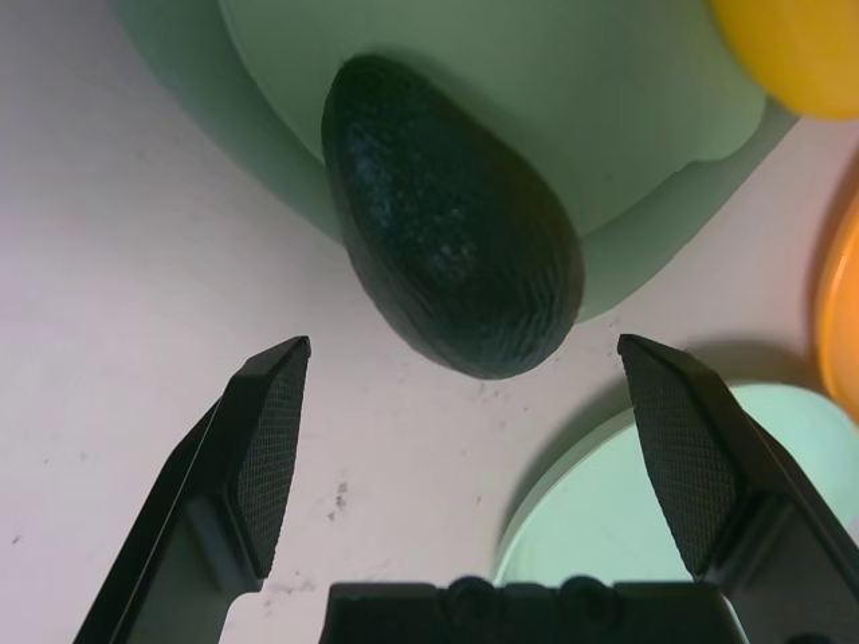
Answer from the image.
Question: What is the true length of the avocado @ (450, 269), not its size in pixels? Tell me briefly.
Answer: Maybe 9.6 cm.

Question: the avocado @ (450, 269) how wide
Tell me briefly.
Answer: Looks like 5.7 cm.

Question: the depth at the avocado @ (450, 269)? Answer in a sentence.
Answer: It's roughly 13.6 cm from the lens.

